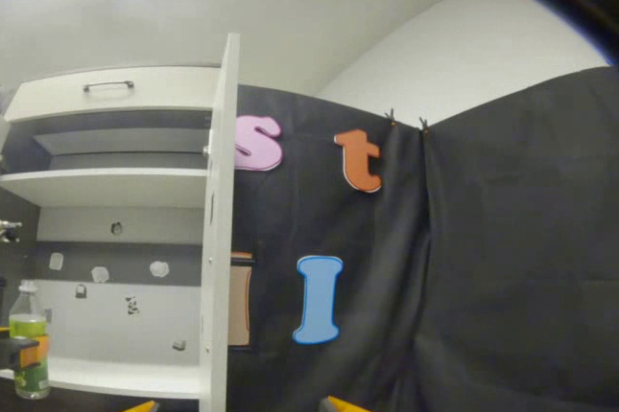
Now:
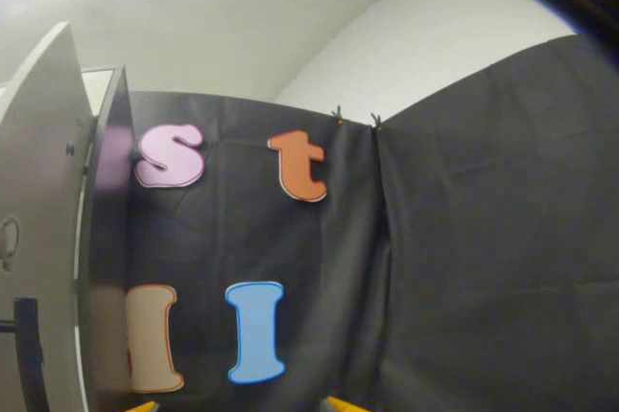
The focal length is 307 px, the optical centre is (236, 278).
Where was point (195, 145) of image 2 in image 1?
[274, 135]
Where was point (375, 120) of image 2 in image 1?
[422, 123]
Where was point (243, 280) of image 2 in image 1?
[311, 253]
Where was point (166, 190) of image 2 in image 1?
[250, 172]
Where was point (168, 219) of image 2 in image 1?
[252, 197]
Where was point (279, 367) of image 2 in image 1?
[334, 332]
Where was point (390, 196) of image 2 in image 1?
[432, 193]
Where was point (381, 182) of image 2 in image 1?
[425, 179]
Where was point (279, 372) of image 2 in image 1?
[334, 336]
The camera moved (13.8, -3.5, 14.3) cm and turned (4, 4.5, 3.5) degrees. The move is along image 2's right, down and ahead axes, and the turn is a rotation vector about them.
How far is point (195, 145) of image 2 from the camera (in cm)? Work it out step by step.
Same point in image 1: (274, 135)
Lens distortion: too large to triangulate
Depth ~ 80.0 cm
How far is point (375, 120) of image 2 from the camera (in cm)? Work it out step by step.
Same point in image 1: (422, 123)
Lens distortion: too large to triangulate
Depth ~ 98.0 cm
